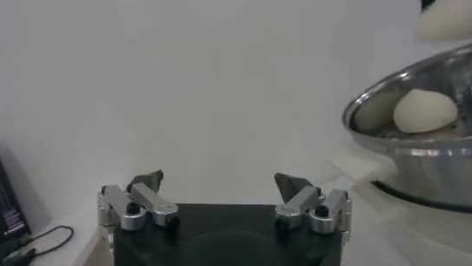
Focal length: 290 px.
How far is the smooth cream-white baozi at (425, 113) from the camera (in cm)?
42.4
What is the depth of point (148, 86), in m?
0.656
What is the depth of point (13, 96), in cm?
67.0
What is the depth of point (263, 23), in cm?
62.8
